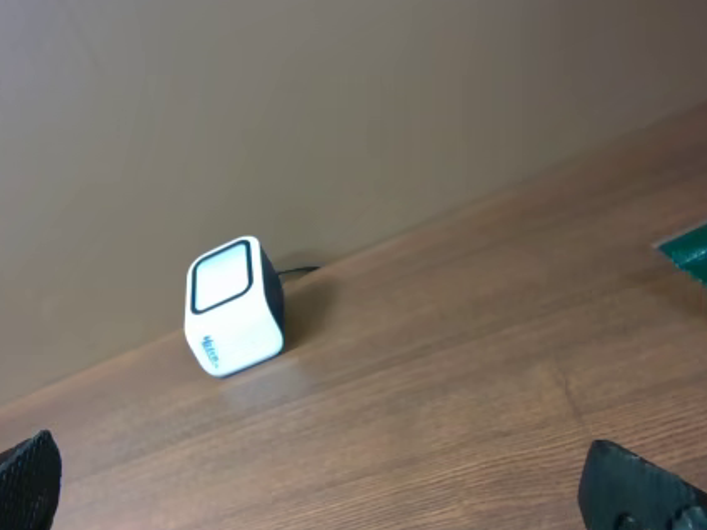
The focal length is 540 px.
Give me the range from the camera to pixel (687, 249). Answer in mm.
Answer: Approximately 345 mm.
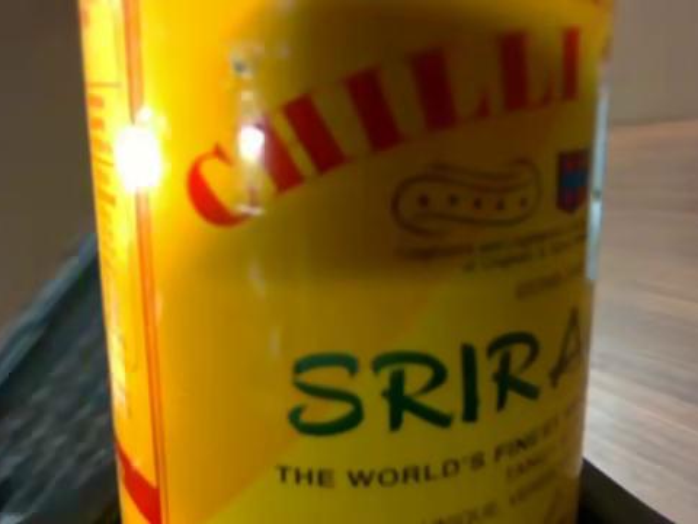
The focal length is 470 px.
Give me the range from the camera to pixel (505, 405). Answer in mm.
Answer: Approximately 57 mm.
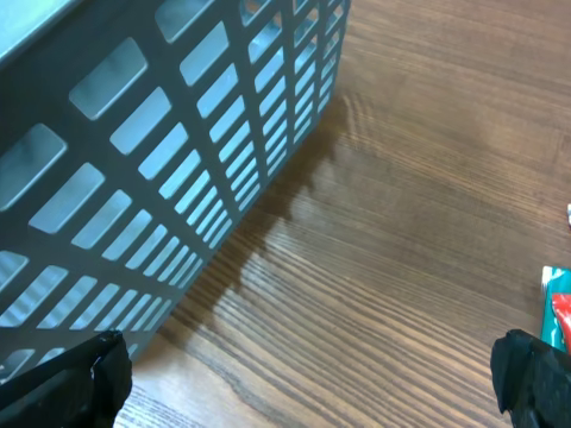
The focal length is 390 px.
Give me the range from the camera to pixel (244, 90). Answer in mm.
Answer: Approximately 194 mm.
